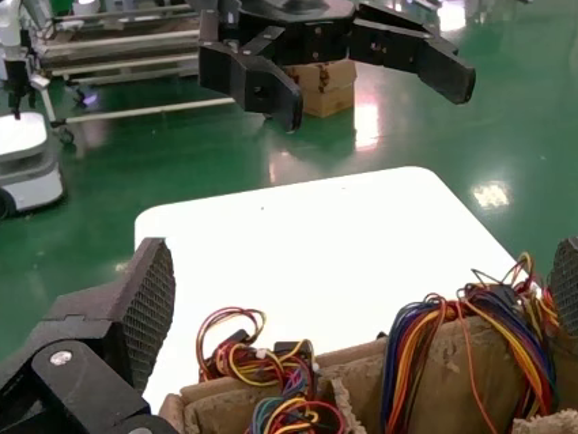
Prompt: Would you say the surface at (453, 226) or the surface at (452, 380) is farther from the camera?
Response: The surface at (453, 226)

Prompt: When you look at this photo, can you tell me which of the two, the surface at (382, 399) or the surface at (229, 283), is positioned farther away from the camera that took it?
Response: The surface at (229, 283)

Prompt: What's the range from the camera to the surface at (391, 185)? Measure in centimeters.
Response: 117.0 centimeters

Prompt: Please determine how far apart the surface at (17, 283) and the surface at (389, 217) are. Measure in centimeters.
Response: 156.7 centimeters

